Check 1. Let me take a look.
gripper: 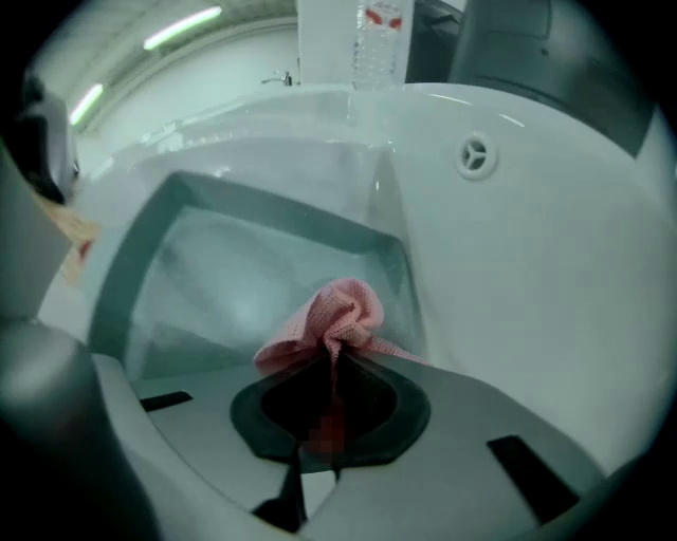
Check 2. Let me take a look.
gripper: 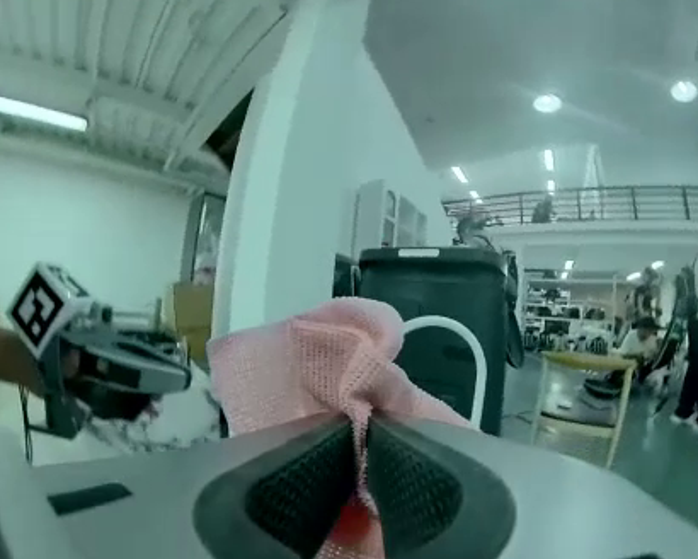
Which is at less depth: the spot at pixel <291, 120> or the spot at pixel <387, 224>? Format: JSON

{"estimate": "spot at pixel <291, 120>"}

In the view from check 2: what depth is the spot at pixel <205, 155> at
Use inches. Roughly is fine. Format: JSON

{"estimate_in": 106}

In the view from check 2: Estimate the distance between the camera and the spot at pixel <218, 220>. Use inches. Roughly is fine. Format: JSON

{"estimate_in": 89}

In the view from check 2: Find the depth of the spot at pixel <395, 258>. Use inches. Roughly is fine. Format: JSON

{"estimate_in": 33}

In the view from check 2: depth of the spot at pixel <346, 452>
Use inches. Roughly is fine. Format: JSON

{"estimate_in": 4}

